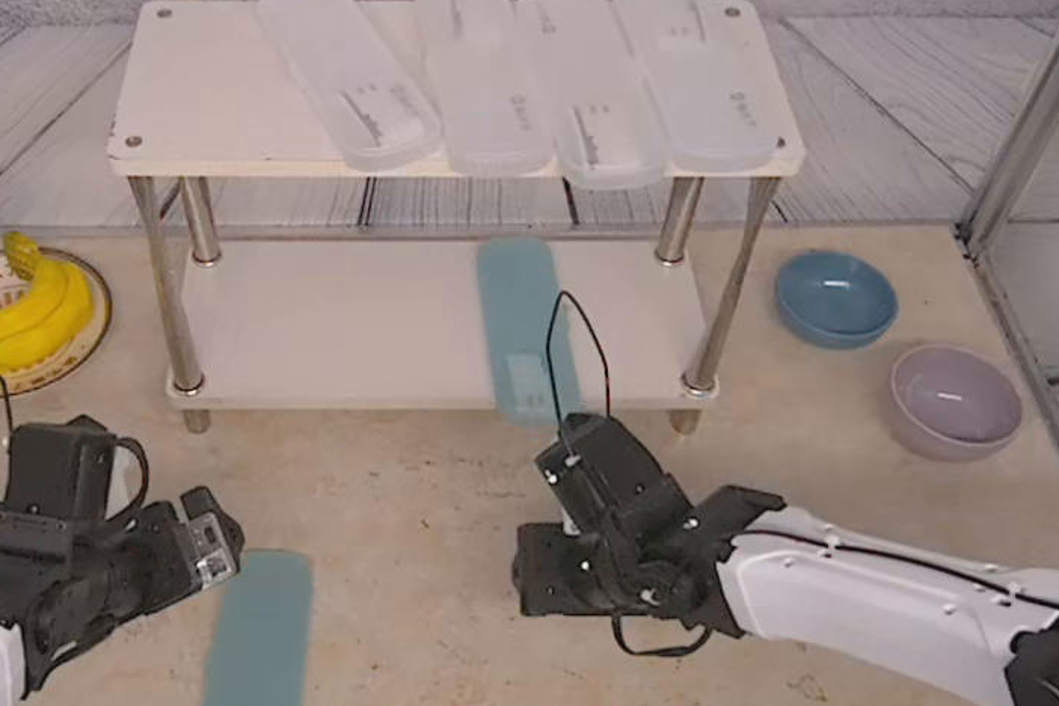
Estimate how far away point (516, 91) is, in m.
0.828
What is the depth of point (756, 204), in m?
0.845
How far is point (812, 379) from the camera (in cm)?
111.2
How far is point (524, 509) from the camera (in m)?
1.020
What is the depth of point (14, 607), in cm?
59.0
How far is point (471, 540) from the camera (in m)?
1.001
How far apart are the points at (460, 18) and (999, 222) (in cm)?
70.9
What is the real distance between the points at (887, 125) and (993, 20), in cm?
13.9
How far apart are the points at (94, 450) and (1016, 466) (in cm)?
83.3
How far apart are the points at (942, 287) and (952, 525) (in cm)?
29.8
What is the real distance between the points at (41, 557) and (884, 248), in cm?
95.7
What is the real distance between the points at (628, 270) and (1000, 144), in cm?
42.3
